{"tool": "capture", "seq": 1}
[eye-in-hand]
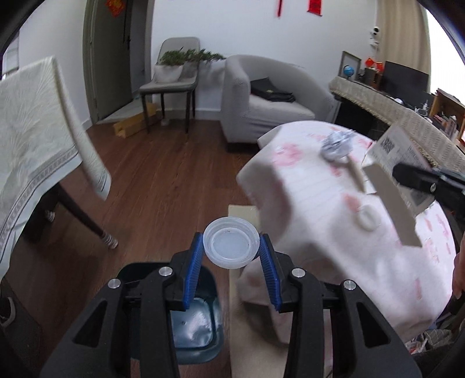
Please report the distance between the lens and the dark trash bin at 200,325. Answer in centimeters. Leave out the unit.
45.1
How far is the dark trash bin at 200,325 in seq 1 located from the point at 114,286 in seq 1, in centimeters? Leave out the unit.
55.2
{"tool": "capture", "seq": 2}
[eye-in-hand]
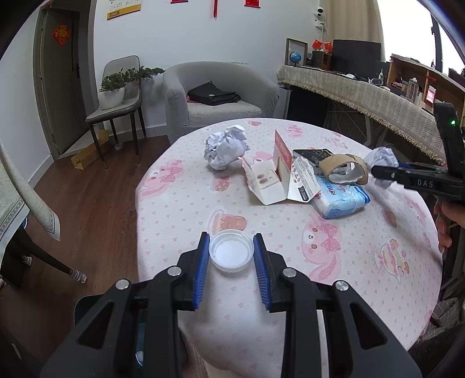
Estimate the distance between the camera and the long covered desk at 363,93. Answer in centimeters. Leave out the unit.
66.2
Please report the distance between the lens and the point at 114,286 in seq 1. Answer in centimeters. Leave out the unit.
5.9
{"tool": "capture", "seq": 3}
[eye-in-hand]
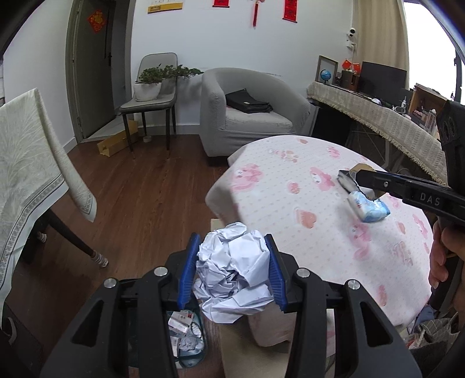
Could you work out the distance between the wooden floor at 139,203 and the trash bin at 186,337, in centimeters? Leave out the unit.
72.9
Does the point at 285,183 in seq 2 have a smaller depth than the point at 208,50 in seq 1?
Yes.
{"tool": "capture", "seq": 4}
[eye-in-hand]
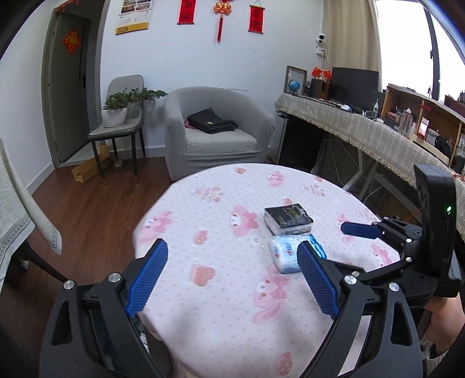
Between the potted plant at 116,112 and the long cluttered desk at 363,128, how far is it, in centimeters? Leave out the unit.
160.2
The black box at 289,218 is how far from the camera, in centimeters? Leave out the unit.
26.5
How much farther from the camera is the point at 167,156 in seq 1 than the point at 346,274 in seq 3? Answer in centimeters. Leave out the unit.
97.2
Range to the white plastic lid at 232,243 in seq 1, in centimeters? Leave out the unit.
12.5
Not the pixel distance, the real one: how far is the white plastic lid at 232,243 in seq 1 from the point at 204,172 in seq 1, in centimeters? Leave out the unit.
92.7
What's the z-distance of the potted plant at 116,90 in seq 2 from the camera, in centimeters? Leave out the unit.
91.2
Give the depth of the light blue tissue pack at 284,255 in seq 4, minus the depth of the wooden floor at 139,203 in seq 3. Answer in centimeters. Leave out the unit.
-69.1
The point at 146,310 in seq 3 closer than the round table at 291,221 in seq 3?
Yes.
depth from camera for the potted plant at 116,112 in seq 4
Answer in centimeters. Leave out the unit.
101.4
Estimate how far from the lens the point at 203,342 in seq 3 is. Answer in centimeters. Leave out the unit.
43.5
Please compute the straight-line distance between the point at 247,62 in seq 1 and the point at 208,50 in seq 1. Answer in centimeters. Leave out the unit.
37.4
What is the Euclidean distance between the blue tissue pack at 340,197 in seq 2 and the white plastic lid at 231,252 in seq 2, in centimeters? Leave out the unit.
12.6
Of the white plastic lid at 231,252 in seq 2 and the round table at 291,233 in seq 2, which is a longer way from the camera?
round table
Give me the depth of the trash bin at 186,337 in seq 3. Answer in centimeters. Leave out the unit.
43.0
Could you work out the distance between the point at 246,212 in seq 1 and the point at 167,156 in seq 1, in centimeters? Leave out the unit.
65.9
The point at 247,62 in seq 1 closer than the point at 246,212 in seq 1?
No.
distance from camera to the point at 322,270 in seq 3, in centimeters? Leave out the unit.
15.7
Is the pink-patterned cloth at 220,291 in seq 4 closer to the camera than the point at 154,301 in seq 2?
No.
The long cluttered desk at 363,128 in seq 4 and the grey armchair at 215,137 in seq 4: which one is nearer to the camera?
long cluttered desk
